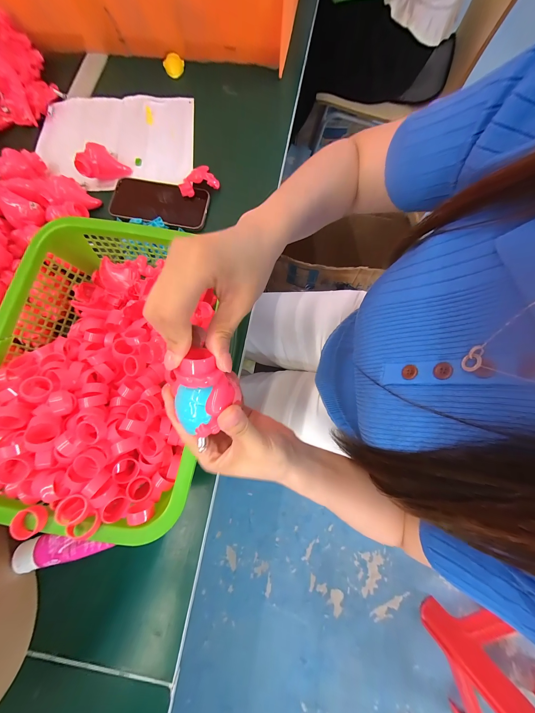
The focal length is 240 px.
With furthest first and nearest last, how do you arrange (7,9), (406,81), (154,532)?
(406,81)
(7,9)
(154,532)

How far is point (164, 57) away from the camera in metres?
0.46

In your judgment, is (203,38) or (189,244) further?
(203,38)

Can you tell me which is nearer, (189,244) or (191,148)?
(189,244)

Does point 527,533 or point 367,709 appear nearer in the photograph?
point 527,533

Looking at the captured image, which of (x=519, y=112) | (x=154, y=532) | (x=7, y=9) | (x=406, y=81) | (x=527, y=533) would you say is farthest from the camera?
(x=406, y=81)

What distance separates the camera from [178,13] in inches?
16.56

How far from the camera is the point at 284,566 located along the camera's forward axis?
96.2 cm

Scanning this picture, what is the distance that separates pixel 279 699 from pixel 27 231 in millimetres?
1605

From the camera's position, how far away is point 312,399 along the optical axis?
51.2 centimetres

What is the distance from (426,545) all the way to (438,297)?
0.794 feet

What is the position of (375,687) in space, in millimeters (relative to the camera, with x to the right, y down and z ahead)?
(402, 1234, 920)

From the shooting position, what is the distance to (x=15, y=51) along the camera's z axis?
43.5cm

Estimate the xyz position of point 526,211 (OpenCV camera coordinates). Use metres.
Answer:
(0.157, -0.089, 0.146)

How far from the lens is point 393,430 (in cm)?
21.0

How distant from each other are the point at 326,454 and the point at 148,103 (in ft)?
2.23

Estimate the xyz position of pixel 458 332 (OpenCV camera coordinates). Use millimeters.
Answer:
(139, -18, 177)

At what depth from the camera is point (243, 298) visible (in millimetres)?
173

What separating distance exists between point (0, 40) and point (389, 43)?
993mm

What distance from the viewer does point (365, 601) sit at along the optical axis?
959 millimetres

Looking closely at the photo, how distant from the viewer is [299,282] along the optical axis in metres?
0.75

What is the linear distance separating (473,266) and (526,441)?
119mm

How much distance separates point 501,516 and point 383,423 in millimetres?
89
